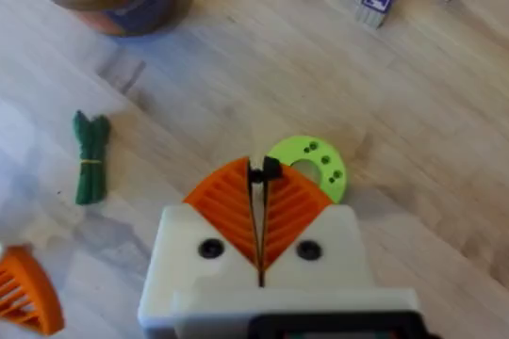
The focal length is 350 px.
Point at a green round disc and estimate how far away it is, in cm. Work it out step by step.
Position in the image: (300, 147)
Endpoints: (284, 139), (347, 183)
Size in the image = √((347 − 284)² + (183 − 139)²) = 77 px
True size ≈ 8.0 cm
Distance from the camera = focal length × true size ÷ size in the image = 350 × 8.0 ÷ 77 = 36.4 cm
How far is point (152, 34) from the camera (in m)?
0.397
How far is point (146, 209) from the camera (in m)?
0.378
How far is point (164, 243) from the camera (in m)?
0.141
